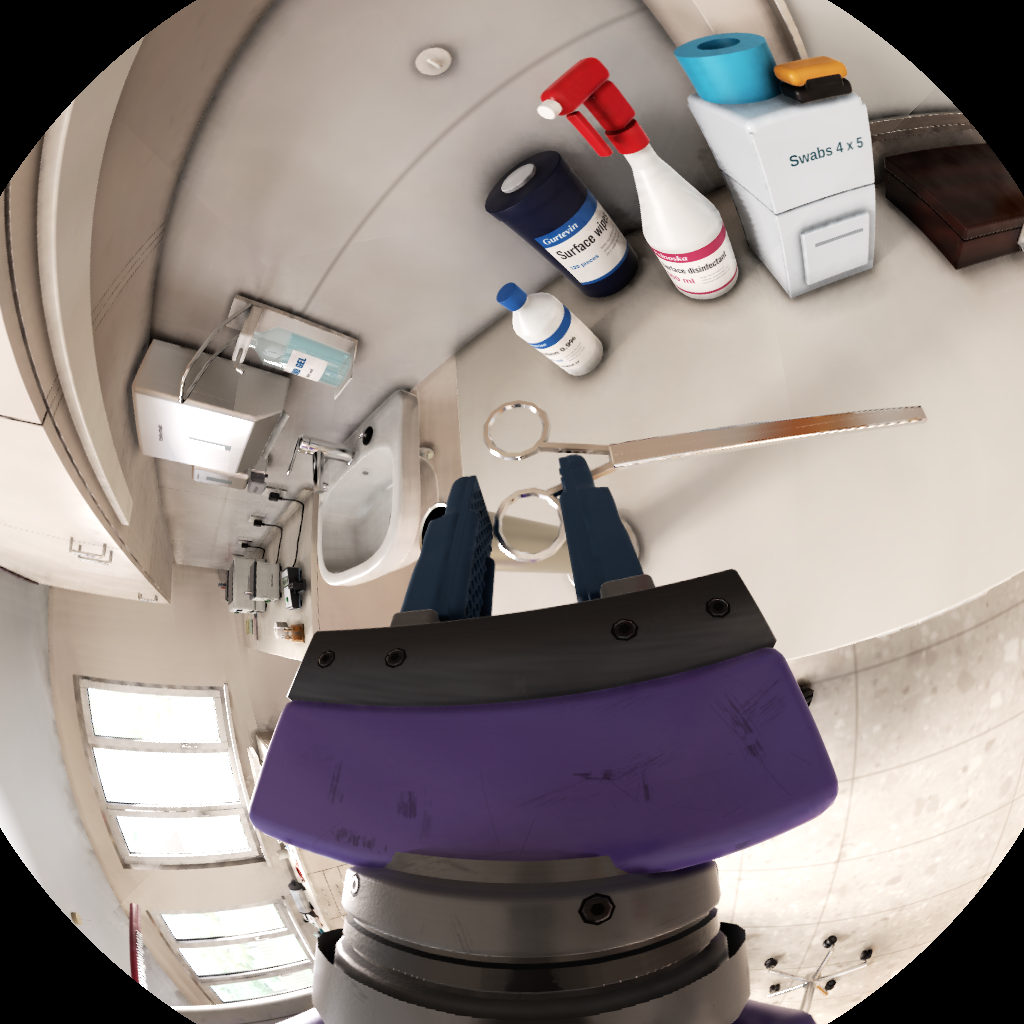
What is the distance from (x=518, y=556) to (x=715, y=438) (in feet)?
0.350

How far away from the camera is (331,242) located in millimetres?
390

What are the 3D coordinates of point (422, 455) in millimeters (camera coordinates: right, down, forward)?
(-269, -170, 1057)

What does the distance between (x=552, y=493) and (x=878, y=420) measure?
0.207m

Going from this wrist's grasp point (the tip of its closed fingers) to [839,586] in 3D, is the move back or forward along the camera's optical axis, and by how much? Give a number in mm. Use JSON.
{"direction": "forward", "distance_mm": 81}

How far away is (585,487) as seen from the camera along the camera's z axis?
118 millimetres

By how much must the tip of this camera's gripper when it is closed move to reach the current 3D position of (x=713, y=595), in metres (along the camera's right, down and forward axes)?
(0.032, 0.023, -0.095)

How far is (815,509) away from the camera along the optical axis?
26.1 centimetres

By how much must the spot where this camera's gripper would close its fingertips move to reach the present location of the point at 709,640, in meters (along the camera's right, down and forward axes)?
(0.028, 0.029, -0.102)

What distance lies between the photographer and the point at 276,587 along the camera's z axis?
1350 millimetres

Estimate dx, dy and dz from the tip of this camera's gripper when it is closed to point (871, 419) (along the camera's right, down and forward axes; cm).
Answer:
(20.5, -4.7, -2.1)

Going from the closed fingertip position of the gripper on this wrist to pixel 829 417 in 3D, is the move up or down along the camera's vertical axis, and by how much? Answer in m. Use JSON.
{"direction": "up", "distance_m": 0.044}

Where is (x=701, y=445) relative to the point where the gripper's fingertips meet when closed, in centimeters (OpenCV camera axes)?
(8.2, -2.3, -0.4)

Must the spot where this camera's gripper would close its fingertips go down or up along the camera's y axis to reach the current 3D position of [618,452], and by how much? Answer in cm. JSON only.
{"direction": "up", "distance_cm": 1.9}

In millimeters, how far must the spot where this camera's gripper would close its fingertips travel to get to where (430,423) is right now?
855

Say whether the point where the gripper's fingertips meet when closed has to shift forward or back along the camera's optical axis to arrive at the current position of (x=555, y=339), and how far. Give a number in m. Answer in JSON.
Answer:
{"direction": "forward", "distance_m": 0.241}

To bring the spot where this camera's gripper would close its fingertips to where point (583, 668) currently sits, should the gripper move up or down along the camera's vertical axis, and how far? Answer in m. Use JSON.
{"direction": "down", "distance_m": 0.033}

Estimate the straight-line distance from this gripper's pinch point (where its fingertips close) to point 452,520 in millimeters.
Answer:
43

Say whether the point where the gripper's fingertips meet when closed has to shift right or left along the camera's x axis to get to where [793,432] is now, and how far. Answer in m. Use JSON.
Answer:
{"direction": "right", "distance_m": 0.137}
